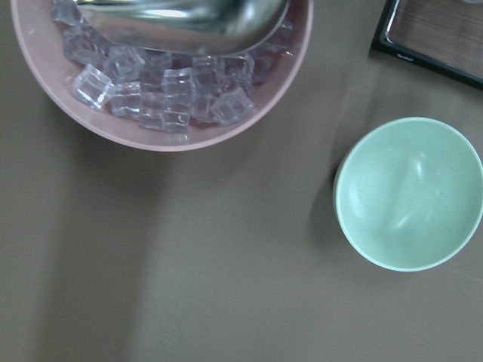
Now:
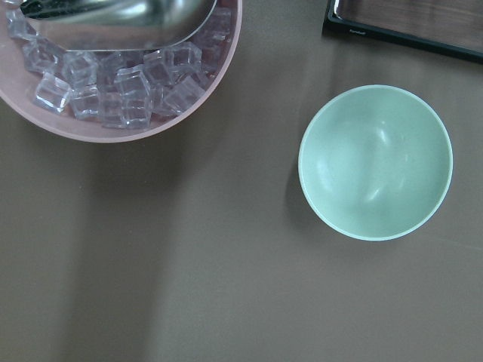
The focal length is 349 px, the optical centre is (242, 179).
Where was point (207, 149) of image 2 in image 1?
[238, 158]
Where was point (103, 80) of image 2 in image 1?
[144, 77]
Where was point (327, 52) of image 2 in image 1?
[370, 73]
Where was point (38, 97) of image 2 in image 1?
[78, 91]
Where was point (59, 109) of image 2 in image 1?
[97, 104]
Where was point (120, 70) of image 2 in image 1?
[167, 71]
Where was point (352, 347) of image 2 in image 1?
out of view
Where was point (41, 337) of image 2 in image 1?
[46, 331]
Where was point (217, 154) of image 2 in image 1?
[248, 164]
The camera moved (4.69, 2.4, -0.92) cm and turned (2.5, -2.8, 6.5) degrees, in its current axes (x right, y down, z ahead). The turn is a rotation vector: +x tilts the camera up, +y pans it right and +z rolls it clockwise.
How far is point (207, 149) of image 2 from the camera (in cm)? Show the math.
Same point in image 1: (238, 158)
Lens distortion: small
Without the rotation = (238, 158) rotated by (-2.5, 2.8, -6.5) degrees = (254, 173)
Shift in x = 254 - 207 = 47 px
Pixels from centre = 254 - 242 = 12 px
Depth = (focal length · move right - pixels from centre · move ahead) / shift = (349 · 4.69 - 12 · (-0.92)) / 47 = (1636.81 - (-11.04)) / 47 = 1647.85 / 47 = 35.1 cm
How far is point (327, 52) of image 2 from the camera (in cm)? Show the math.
Same point in image 1: (370, 73)
Lens distortion: small
Without the rotation = (370, 73) rotated by (-2.5, 2.8, -6.5) degrees = (376, 73)
Shift in x = 376 - 327 = 49 px
Pixels from centre = 376 - 242 = 134 px
Depth = (focal length · move right - pixels from centre · move ahead) / shift = (349 · 4.69 - 134 · (-0.92)) / 49 = (1636.81 - (-123.28)) / 49 = 1760.09 / 49 = 35.9 cm
